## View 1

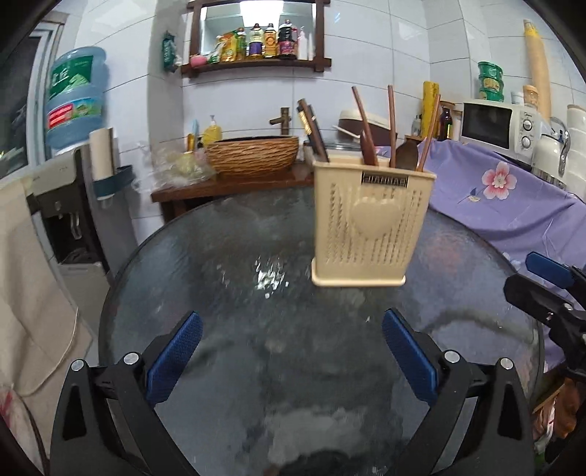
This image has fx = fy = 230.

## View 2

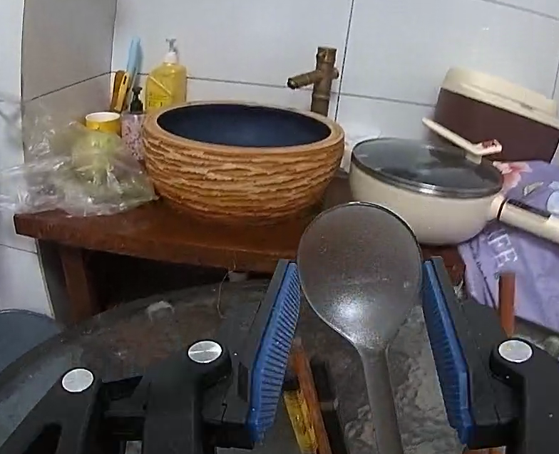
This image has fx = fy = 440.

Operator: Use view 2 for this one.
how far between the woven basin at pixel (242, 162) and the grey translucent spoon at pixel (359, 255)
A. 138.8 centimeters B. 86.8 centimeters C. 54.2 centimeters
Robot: C
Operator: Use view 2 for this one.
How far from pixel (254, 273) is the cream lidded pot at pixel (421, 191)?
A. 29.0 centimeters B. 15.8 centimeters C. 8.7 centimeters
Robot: A
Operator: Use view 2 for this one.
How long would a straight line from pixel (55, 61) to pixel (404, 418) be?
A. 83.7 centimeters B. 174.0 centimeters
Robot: A
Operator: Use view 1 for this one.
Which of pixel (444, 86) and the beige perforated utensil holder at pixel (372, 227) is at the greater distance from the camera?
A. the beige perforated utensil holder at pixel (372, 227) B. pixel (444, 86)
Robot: B
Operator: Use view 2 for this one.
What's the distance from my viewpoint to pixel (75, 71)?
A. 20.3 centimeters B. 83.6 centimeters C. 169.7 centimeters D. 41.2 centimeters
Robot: B
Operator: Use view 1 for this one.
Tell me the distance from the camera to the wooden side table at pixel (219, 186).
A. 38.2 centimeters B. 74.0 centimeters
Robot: B
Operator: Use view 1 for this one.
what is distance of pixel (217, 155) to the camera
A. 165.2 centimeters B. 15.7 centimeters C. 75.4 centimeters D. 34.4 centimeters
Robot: C
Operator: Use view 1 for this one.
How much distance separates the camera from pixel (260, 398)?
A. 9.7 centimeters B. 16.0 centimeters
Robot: B
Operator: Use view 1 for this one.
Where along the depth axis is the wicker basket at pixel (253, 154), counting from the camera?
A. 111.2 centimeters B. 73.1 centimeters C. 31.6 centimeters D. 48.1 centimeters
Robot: B
